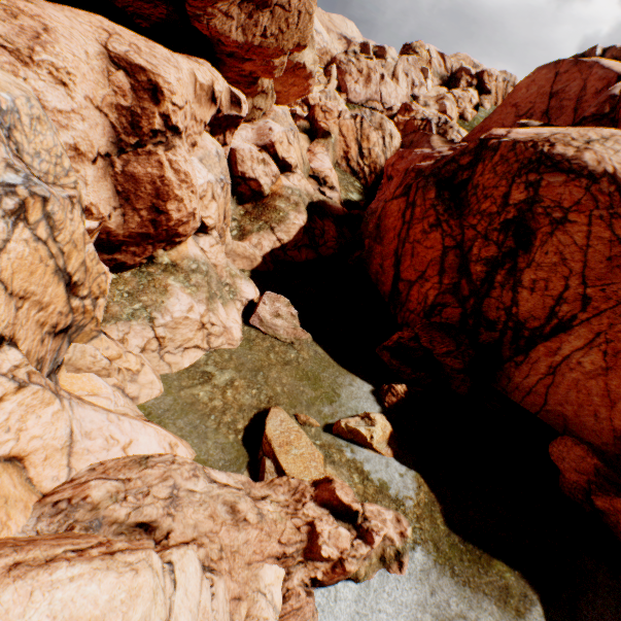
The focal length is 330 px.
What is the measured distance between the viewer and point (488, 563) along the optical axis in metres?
9.99

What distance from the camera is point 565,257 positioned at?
573 inches

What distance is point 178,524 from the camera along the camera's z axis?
726 cm

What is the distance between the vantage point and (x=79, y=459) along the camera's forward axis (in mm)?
7972

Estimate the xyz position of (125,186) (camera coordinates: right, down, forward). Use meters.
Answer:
(-6.47, -4.33, 11.55)

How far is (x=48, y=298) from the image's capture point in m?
8.16

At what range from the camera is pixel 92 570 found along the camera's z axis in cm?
374

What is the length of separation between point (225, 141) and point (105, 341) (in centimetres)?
1649

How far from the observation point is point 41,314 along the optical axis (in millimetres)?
8095

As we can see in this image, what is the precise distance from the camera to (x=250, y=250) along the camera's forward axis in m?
22.1

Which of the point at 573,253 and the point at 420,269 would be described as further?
the point at 420,269

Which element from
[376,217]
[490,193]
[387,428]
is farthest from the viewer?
[376,217]

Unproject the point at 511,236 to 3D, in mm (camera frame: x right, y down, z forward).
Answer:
(9660, -3580, 15613)

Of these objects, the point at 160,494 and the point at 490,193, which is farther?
the point at 490,193

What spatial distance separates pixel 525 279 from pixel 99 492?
17.9 metres

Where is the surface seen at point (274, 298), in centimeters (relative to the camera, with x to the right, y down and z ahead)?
(-204, -72, 1876)

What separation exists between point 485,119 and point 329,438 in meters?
44.6

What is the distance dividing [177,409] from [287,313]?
7.72m

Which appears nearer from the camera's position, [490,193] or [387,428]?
[387,428]

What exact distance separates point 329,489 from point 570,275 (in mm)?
13978

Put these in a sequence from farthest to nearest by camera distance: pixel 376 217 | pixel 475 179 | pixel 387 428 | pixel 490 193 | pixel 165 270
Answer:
pixel 376 217 > pixel 475 179 > pixel 490 193 > pixel 165 270 > pixel 387 428

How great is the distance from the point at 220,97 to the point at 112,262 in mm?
9729

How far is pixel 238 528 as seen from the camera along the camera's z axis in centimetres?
812
